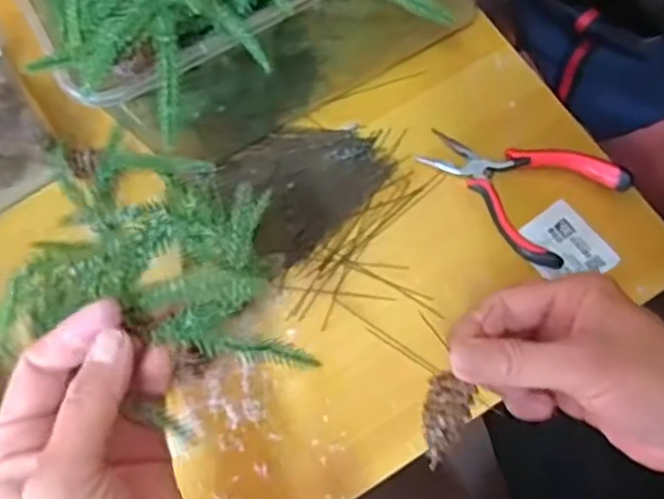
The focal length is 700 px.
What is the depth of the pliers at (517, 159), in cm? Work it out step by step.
Edges: (420, 156), (553, 268)
Actual size across the view ≈ 12.0 cm
Size in the image = √((553 - 420)² + (268 - 156)²) = 174 px
Depth = focal length × actual size / size in the image = 700 × 12.0 / 174 = 48.3 cm
